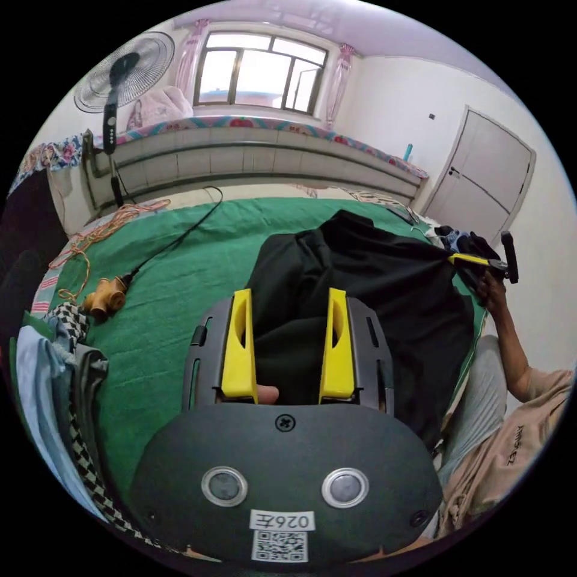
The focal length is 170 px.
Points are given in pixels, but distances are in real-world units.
**Question:** Measure the straight-line distance from point column 351, row 186 to point column 399, row 189.
**Answer:** About 88.1 cm apart.

**Question:** camera to point column 219, row 225 distance pls
**Answer:** That's 38.5 cm.

**Question:** How much farther away does point column 399, row 189 sit than point column 188, row 199?
**Answer:** Point column 399, row 189 is farther by 117.0 cm.

**Question:** What is the Euclidean distance between point column 188, row 199 and point column 403, row 230?
**Answer:** About 87.8 cm apart.

**Question:** What is the distance between point column 367, row 381 and point column 219, row 225, measured point to point?
**Answer:** Best guess: 44.1 cm.

**Question:** For this image, determine the depth of point column 351, row 186.
**Answer:** It's roughly 141.1 cm from the lens.

**Question:** Tell me if point column 403, row 230 is beyond 200 cm from the camera. True or false?
**Answer:** false

**Question:** Does point column 198, row 208 appear closer to the camera than point column 367, row 381 in this picture? True or false?
**Answer:** false

